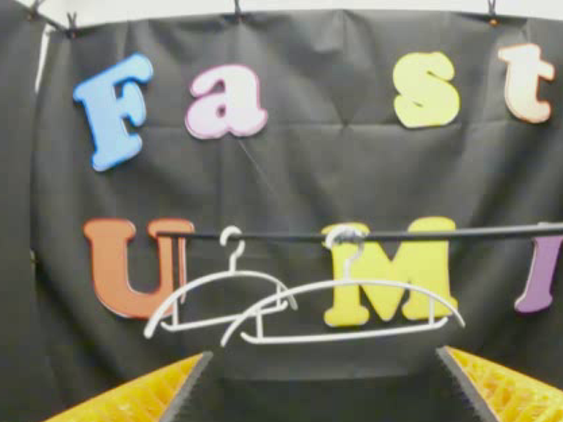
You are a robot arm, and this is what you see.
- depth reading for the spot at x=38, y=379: 38 inches
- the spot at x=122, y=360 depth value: 41 inches
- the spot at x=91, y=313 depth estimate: 41 inches
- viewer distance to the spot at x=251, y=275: 41 inches
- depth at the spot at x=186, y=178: 42 inches
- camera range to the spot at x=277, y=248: 41 inches
